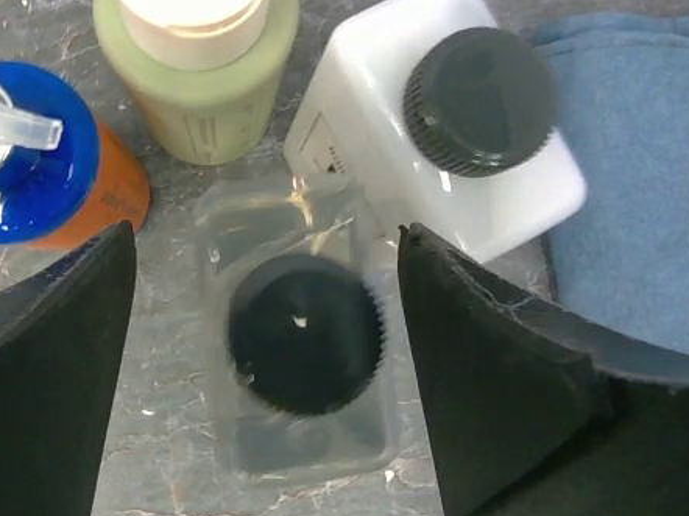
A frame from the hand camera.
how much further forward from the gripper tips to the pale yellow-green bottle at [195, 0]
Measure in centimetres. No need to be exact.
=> About 6 centimetres
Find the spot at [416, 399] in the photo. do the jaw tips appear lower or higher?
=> Higher
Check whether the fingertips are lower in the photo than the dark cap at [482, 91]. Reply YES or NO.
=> YES
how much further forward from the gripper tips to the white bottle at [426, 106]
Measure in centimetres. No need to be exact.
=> About 2 centimetres
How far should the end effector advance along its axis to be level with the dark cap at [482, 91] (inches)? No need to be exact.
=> About 1 inch
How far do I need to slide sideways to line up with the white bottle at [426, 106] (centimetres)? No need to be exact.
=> 4 centimetres right
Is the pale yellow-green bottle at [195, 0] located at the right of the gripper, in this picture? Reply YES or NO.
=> NO
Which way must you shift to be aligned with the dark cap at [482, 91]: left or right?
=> Right
